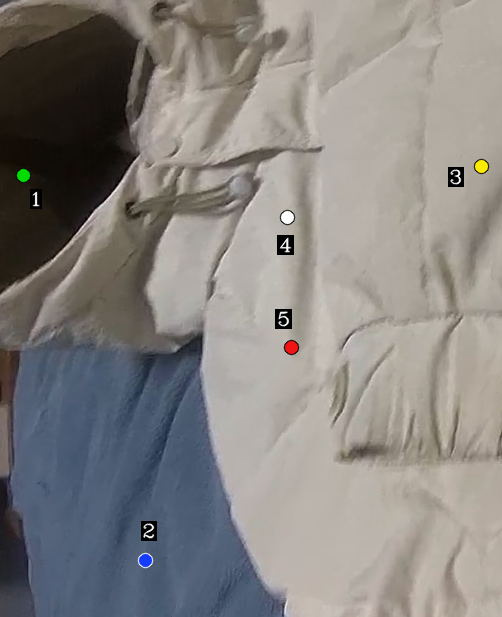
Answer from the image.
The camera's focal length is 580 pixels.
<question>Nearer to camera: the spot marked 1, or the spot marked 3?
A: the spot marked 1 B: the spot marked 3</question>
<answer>B: the spot marked 3</answer>
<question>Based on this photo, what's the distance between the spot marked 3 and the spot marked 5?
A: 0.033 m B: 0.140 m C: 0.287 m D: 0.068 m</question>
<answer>B: 0.140 m</answer>
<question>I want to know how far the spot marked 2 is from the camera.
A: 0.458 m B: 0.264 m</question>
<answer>A: 0.458 m</answer>
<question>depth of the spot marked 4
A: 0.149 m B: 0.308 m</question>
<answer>B: 0.308 m</answer>
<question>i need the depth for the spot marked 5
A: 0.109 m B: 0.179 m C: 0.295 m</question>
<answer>C: 0.295 m</answer>
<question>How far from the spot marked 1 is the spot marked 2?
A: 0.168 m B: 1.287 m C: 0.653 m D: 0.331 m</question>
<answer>D: 0.331 m</answer>
